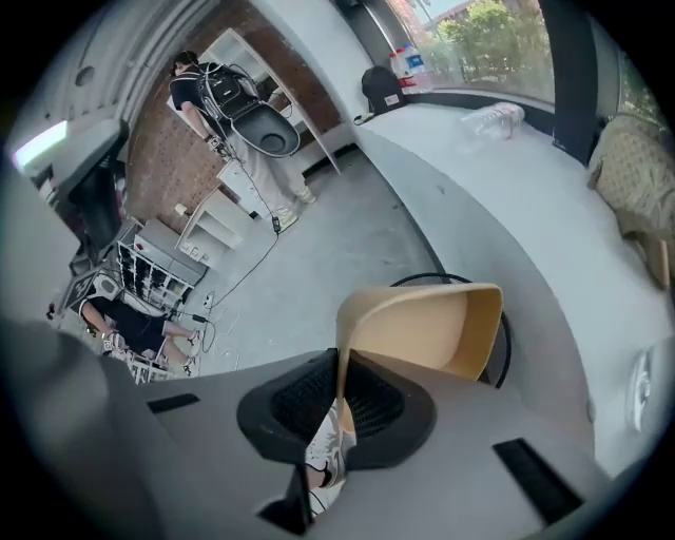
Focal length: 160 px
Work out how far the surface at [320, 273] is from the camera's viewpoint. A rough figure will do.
0.8 meters
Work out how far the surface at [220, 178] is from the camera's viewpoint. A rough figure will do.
1.2 meters
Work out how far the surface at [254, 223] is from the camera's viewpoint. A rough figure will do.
2.0 meters
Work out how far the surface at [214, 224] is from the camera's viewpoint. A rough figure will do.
1.7 meters
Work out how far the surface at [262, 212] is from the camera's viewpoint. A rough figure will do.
1.6 meters
